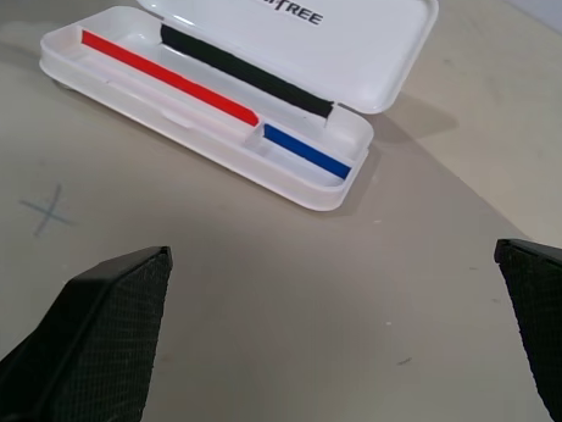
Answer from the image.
1. Tell me the distance from the camera to the faint pencilled cross at <48, 211>. Reply in plain English.
The camera is separated from the faint pencilled cross at <48, 211> by 24.2 cm.
2. Please tell me the depth of the point at <547, 326> as seen from the camera. Reply in plain English.
Measured from the camera, the point at <547, 326> is 8.2 cm away.
3. What's the depth to the point at <245, 76>? Reply in plain English.
In camera coordinates, the point at <245, 76> has a depth of 35.5 cm.
4. From where this photo was taken, how far away is the point at <550, 373>? Reply in plain English.
The camera sees the point at <550, 373> at a depth of 8.0 cm.
5. Depth comparison between the point at <326, 107> and the point at <495, 76>: which is farther? Reply in plain English.
Ranking the point at <326, 107> and the point at <495, 76> by depth, the farther comes out as the point at <495, 76>.
6. Work out how far the faint pencilled cross at <48, 211> is from the point at <294, 5>. Reply in plain English.
distance from the faint pencilled cross at <48, 211> to the point at <294, 5> is roughly 21.4 cm
7. How far is it from the point at <550, 373> over to the point at <245, 76>? Reply in plain English.
A string stretched from the point at <550, 373> to the point at <245, 76> would measure 31.1 cm.
